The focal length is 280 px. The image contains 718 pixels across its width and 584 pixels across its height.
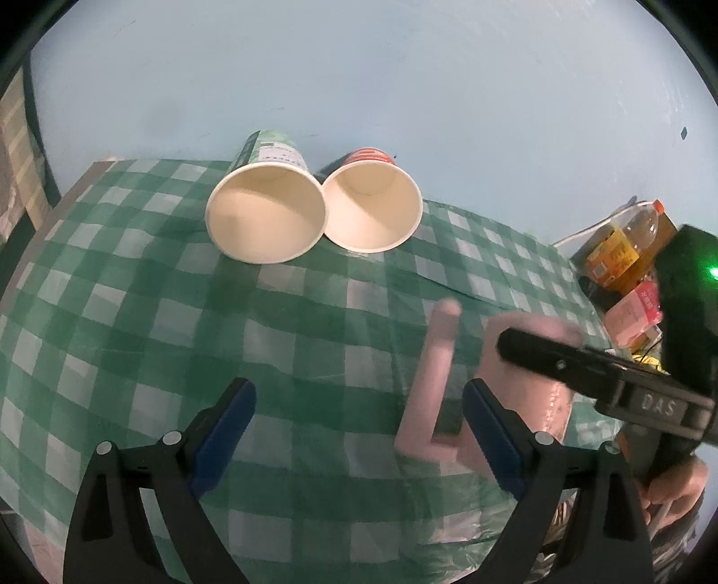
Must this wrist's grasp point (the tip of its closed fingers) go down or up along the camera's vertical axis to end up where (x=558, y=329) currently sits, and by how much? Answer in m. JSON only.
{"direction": "up", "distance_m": 0.020}

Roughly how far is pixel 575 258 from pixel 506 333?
21.80 inches

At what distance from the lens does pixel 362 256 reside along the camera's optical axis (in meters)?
0.252

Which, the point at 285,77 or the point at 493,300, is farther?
the point at 493,300

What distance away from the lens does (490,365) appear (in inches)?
5.52

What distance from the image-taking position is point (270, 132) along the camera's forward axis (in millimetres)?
223

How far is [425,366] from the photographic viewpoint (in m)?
0.156

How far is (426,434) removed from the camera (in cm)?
14.4

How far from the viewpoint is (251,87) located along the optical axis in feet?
0.685

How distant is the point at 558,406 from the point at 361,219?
23.0cm

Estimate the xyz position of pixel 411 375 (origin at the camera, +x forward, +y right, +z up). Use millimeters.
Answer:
(197, 40, -54)

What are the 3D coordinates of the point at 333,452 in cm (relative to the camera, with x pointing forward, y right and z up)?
(14.8, -1.4, -9.0)

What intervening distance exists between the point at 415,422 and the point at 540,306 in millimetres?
289

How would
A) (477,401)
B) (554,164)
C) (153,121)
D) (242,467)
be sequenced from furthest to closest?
(554,164) → (153,121) → (242,467) → (477,401)

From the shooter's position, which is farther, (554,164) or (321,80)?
(554,164)

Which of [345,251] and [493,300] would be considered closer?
[345,251]

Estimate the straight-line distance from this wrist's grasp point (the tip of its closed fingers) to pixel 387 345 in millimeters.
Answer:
79

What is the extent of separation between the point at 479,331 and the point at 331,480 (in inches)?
7.51

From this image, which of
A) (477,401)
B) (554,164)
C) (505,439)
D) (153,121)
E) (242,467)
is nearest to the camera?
(505,439)

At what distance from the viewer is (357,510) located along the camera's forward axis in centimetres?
13.0

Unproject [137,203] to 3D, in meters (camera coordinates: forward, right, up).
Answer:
(0.197, -0.219, 0.100)

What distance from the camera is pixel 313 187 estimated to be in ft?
0.561

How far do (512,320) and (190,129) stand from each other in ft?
1.209

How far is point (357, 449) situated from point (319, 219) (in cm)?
16.1

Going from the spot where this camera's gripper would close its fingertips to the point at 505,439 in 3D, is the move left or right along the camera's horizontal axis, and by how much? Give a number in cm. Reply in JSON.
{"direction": "right", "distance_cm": 4.6}

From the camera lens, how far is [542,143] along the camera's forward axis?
27.3cm

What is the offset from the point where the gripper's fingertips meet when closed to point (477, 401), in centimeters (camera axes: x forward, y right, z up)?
(-3.7, 4.6, -0.3)
